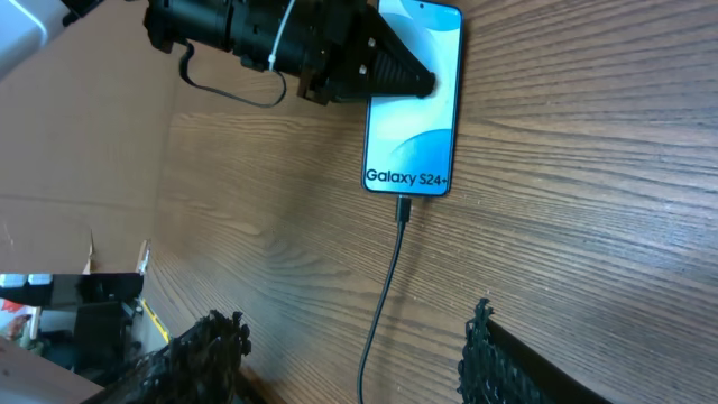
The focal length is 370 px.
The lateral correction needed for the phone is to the right.
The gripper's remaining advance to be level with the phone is 22.4 cm.
